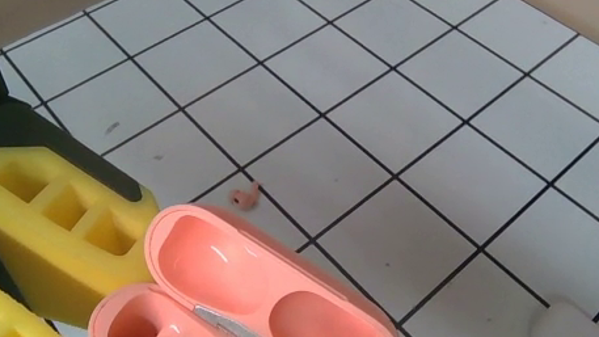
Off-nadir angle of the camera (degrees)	37
